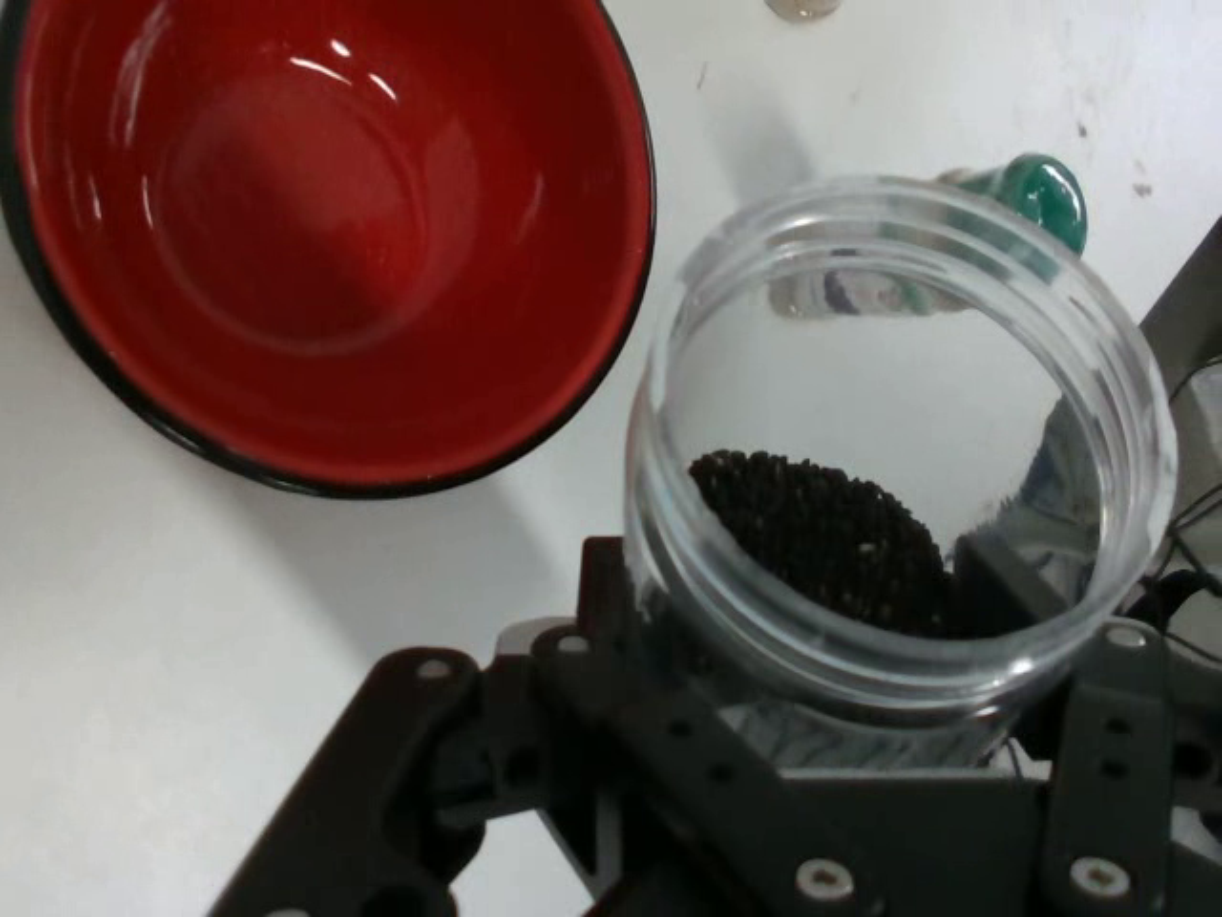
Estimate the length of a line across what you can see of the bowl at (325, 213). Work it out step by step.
True size ~ 15.0 cm
Opposite edges: (16, 249), (652, 249)
Size in pixels = 652 - 16 = 636 px
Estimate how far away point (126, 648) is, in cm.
29.9
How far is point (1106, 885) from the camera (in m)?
0.095
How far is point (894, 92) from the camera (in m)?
0.441
